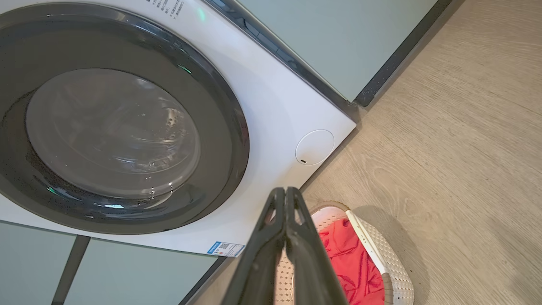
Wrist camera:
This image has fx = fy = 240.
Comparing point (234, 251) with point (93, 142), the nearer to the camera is point (93, 142).
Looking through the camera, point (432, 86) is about 21 inches away.
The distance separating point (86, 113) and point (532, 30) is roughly 34 inches.
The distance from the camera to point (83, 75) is 15 inches.
